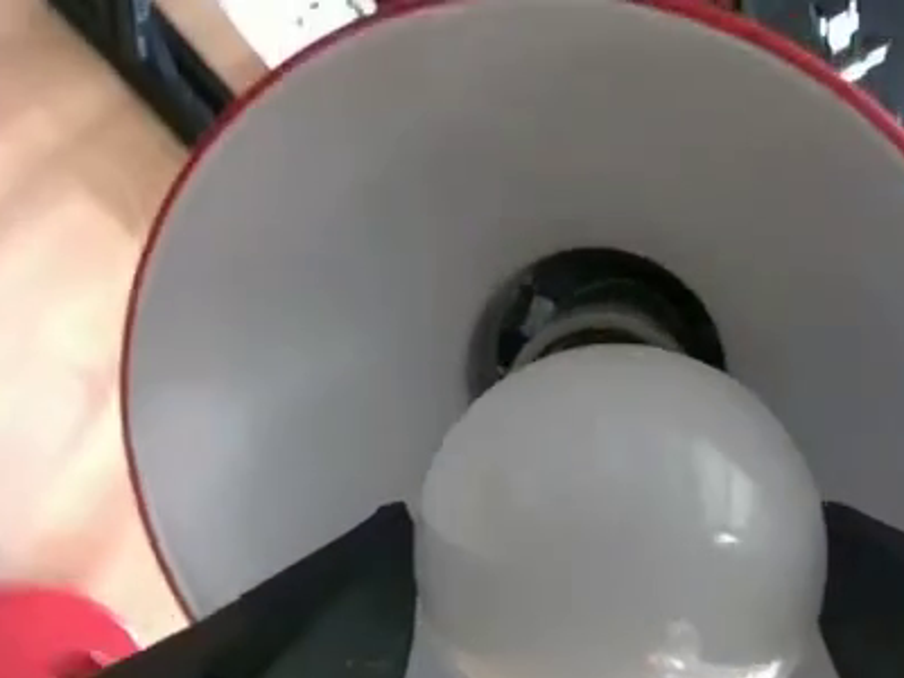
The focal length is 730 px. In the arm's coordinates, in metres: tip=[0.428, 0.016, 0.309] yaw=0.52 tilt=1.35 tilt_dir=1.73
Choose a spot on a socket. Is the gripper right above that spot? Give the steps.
Socket: at (590, 317)
Going straight down, the gripper lands at: (618, 534)
Offset right in the picture ≈ -0.005 m
Offset up in the picture ≈ 0.048 m
Picture right, in the arm's axes = (cos(yaw), sin(yaw)) = (cos(0.52), sin(0.52)) = (0.868, 0.497)
Picture up, in the arm's axes = (-sin(yaw), cos(yaw)) = (-0.497, 0.868)
Move = offset right × picture right + offset up × picture up = -0.005 × (0.868, 0.497) + 0.048 × (-0.497, 0.868) = (-0.028, 0.039) m
New position = tip + move = (0.428, 0.016) + (-0.028, 0.039) = (0.400, 0.055) m
Distance to move = √((-0.028)² + 0.039²) = 0.048 m
Lined up (within 0.02 m)? 0.048 ≥ 0.02, so no
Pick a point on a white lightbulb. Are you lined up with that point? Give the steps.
White lightbulb: at (618, 543)
Going straight down, the gripper lands at: (618, 534)
Offset right in the picture ≈ -0.014 m
Offset up in the picture ≈ -0.013 m
Picture right, in the arm's axes = (cos(yaw), sin(yaw)) = (cos(0.52), sin(0.52)) = (0.868, 0.497)
Picture up, in the arm's axes = (-sin(yaw), cos(yaw)) = (-0.497, 0.868)
Move = offset right × picture right + offset up × picture up = -0.014 × (0.868, 0.497) + (-0.013) × (-0.497, 0.868) = (-0.006, -0.018) m
New position = tip + move = (0.428, 0.016) + (-0.006, -0.018) = (0.422, -0.002) m
Distance to move = √((-0.006)² + (-0.018)²) = 0.019 m
Lined up (within 0.02 m)? 0.019 < 0.02, so yes
